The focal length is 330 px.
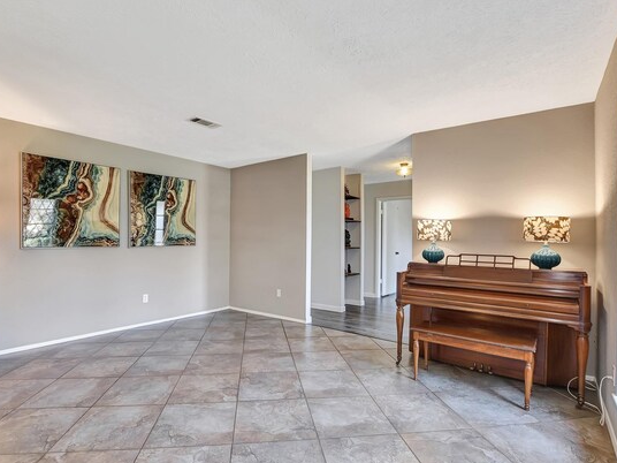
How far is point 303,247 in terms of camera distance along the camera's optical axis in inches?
187

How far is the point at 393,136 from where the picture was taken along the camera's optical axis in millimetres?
3922

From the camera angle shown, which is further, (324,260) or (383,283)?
(383,283)

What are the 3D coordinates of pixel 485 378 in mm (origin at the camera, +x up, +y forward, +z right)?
(-1261, 2892, 1510)

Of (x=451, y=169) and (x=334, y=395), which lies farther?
(x=451, y=169)

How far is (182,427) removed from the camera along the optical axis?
2071 millimetres

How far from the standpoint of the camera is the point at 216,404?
2367 mm

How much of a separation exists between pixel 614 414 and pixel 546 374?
2.73 ft

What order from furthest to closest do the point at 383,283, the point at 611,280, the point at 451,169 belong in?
1. the point at 383,283
2. the point at 451,169
3. the point at 611,280

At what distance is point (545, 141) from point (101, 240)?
4.87 meters

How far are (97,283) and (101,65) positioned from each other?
2764 millimetres

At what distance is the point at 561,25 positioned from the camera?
1939 millimetres

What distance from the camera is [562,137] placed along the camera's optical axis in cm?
305

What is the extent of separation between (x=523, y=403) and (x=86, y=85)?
13.4ft

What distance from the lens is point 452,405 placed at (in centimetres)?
241

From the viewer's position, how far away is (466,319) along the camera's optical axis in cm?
311

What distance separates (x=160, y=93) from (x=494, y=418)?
3473 mm

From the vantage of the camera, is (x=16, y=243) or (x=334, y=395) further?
(x=16, y=243)

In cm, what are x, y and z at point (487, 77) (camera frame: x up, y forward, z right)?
(113, 252, 131)

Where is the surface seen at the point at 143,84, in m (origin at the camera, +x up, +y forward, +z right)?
(1.14, 2.57, -1.29)

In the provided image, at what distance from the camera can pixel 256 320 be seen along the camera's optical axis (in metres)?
4.83

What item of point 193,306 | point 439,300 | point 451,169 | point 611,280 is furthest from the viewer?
point 193,306

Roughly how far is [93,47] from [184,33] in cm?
63
